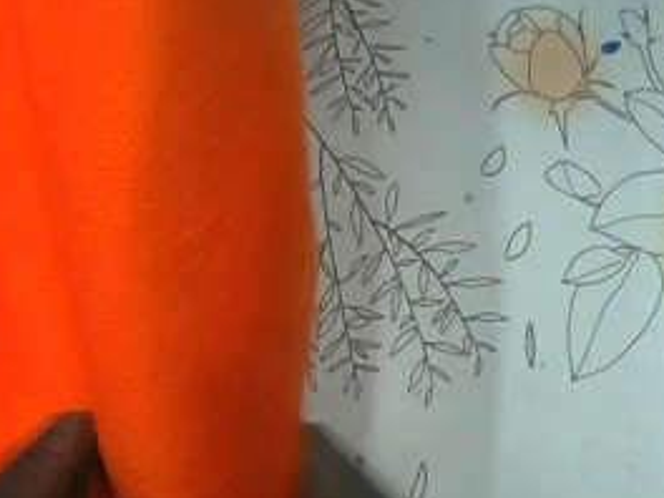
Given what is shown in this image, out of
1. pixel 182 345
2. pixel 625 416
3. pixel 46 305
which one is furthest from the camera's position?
pixel 625 416

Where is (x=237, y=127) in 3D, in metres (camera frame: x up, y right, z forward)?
(0.015, -0.012, 0.125)

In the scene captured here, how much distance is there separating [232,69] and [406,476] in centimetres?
8.7

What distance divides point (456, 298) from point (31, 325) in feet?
0.254

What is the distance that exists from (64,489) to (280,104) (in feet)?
0.187

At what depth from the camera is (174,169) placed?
0.394 ft

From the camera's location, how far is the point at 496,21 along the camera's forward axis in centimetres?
19.4

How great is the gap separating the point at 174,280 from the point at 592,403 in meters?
0.092

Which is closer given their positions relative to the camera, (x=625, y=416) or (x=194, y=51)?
(x=194, y=51)

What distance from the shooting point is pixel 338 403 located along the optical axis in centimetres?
18.3

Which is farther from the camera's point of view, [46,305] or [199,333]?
[46,305]

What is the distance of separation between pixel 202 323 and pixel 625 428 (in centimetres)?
9.2

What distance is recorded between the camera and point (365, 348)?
0.184 m

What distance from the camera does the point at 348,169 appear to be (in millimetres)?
190

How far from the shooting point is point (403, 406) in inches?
7.16

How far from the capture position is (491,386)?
7.15 inches

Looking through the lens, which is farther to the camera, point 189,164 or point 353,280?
point 353,280

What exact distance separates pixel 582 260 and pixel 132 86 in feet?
0.319

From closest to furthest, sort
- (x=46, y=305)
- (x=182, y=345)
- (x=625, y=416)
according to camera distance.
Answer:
1. (x=182, y=345)
2. (x=46, y=305)
3. (x=625, y=416)

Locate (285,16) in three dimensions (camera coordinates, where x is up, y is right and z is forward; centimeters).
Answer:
(3.1, -0.7, 13.6)

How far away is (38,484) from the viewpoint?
10.8 cm

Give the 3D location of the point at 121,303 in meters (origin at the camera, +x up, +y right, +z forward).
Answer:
(-0.007, -0.025, 0.117)

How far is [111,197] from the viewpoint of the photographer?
0.118 m
